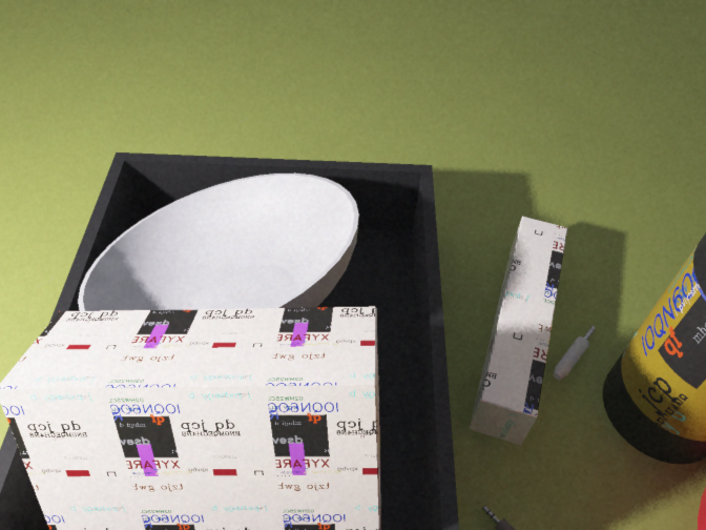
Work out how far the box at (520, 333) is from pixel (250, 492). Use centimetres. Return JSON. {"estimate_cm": 23.2}
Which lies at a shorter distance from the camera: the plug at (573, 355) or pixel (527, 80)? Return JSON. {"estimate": "plug at (573, 355)"}
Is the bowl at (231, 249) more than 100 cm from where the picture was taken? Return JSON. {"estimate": false}
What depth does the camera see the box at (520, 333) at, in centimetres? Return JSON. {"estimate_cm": 45.5}
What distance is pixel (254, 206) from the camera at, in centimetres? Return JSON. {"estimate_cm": 50.5}
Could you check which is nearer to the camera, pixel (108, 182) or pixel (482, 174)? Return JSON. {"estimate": "pixel (108, 182)"}
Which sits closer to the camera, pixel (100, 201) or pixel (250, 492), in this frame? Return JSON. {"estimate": "pixel (250, 492)"}
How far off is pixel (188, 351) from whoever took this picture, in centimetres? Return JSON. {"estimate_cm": 30.3}
